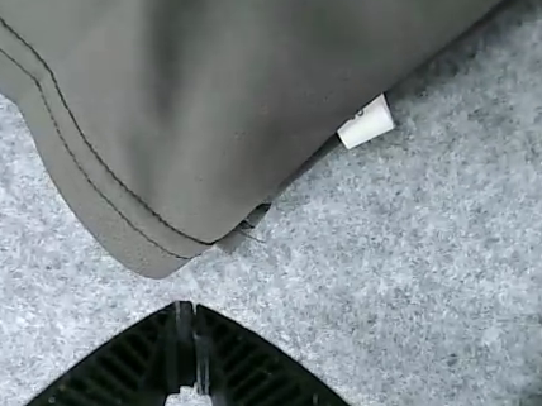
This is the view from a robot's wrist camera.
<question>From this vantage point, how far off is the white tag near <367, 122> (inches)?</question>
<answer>6.4 inches</answer>
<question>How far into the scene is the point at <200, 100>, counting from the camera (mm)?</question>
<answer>161 millimetres</answer>
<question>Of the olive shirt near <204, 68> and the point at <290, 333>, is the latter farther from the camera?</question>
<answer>yep</answer>
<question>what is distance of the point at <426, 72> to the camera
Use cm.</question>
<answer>16.3 centimetres</answer>
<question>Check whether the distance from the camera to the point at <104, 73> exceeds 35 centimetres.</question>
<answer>nope</answer>
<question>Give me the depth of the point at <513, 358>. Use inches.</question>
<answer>7.3 inches</answer>
